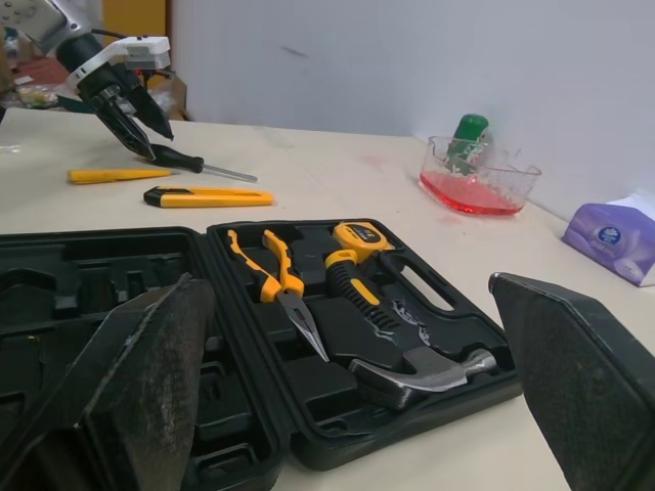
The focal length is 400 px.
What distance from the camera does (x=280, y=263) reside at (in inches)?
13.40

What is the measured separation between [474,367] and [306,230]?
0.197 m

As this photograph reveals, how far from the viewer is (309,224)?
0.405 meters

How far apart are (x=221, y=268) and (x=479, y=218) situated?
0.433 meters

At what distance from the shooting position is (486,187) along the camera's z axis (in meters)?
0.599

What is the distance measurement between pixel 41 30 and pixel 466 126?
65.8 cm

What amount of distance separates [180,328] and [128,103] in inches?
18.92

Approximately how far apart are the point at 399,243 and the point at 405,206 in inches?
7.52

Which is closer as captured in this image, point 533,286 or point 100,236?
point 533,286

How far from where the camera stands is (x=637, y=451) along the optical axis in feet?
0.187

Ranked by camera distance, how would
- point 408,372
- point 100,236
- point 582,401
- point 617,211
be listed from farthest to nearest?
1. point 617,211
2. point 100,236
3. point 408,372
4. point 582,401

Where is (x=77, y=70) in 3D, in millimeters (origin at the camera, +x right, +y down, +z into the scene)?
(-270, -189, 432)

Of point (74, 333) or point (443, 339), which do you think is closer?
point (74, 333)

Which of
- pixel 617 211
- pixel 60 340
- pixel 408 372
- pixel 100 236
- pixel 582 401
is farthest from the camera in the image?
pixel 617 211

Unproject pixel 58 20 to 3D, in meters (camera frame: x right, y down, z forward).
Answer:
(-0.280, -0.234, 0.418)

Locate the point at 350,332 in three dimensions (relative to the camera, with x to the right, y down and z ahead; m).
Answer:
(0.015, 0.060, 0.277)

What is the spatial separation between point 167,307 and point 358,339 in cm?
21.2

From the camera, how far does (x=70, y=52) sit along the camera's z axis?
1.421ft

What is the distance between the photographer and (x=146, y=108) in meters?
0.500

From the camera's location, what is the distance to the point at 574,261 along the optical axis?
54.2cm

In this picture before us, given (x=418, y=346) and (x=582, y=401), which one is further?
(x=418, y=346)

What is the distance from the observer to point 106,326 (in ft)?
0.216

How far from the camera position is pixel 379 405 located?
0.242 meters
